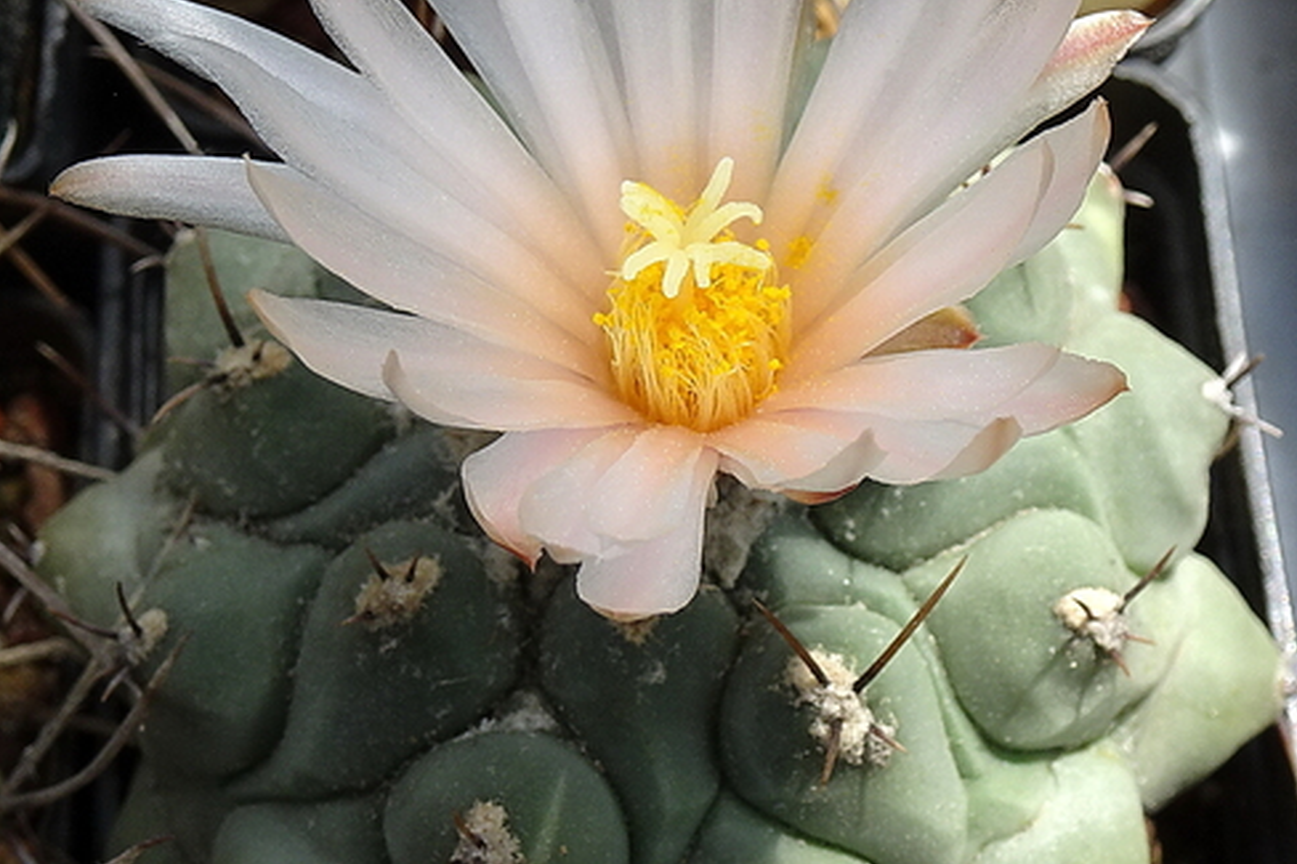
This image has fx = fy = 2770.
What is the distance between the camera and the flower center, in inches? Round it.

5 inches.

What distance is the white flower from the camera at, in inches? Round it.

5 inches.

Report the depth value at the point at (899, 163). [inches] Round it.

5 inches.

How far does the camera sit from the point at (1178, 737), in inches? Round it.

6 inches.

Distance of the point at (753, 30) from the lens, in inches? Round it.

5 inches.

